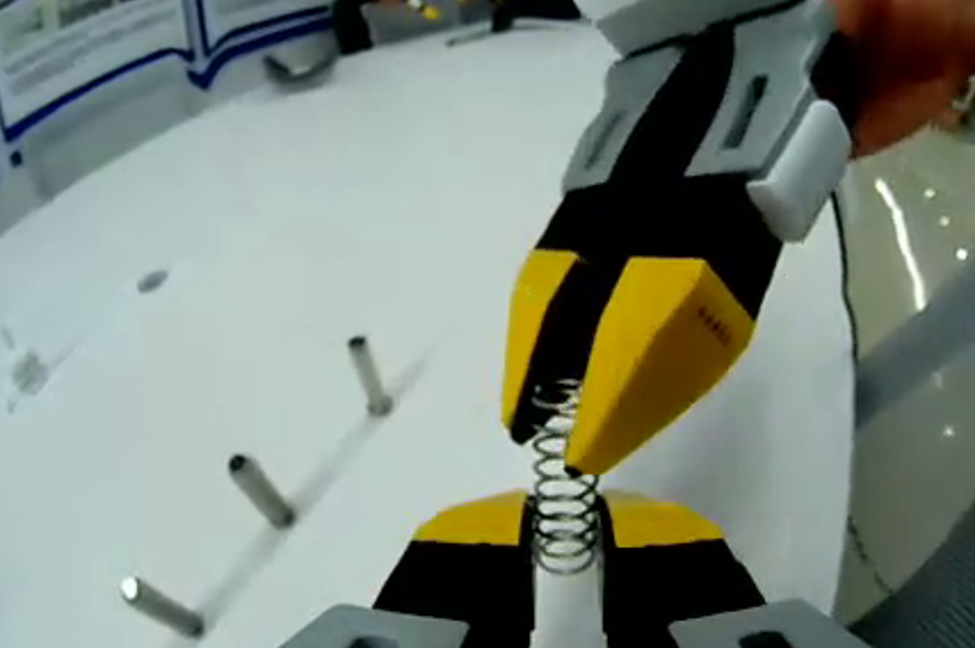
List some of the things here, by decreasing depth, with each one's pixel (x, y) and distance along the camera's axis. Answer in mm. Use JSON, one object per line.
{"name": "silver metal cylinder", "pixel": [380, 402], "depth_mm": 270}
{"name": "silver metal cylinder", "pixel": [247, 475], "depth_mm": 177}

